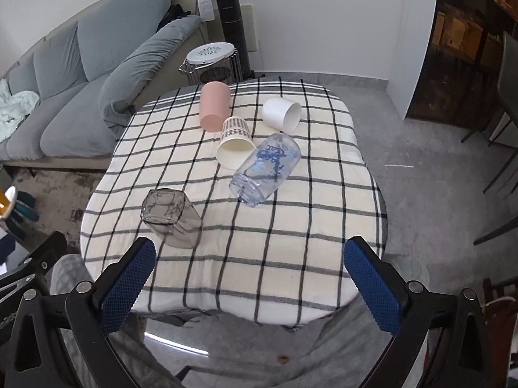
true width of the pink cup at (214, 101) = 6.6cm
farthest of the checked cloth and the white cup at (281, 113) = The white cup
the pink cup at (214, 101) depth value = 46.6cm
